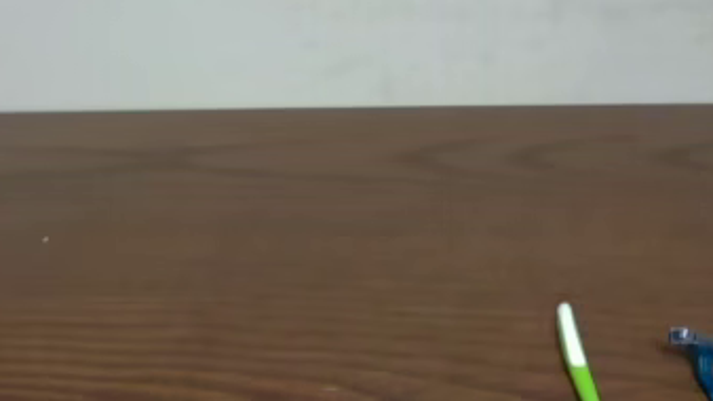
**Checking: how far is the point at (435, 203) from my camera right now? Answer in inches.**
18.6

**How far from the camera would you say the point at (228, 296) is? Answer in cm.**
40.2

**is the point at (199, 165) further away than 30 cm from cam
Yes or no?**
Yes

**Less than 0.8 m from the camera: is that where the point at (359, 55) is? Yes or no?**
Yes

